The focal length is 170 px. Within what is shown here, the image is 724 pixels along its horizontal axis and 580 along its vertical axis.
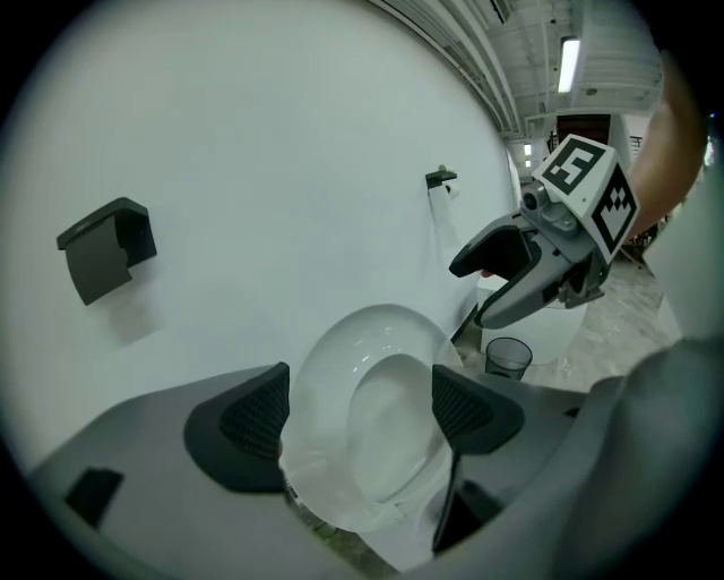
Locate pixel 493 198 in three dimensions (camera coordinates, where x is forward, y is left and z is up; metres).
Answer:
(1.480, -1.478, 0.984)

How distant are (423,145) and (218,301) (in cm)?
99.9

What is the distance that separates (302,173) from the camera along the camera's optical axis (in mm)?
367

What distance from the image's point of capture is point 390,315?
0.23m

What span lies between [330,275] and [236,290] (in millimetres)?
235

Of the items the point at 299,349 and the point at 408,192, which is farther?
the point at 408,192

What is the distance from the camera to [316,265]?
0.43 m

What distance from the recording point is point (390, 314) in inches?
9.26

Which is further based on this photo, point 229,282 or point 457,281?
point 457,281

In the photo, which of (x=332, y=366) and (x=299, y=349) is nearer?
(x=332, y=366)

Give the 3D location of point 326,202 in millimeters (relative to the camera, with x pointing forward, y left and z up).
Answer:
(420, 91, 226)

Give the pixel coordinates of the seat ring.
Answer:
[328,397]

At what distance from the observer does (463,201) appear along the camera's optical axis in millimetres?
958

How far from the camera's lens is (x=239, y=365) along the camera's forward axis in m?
0.33

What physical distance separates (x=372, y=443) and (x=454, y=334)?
1.12 meters

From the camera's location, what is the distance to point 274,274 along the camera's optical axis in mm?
367

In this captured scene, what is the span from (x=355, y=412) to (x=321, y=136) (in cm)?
62.3

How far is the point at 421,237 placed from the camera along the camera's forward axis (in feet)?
2.30
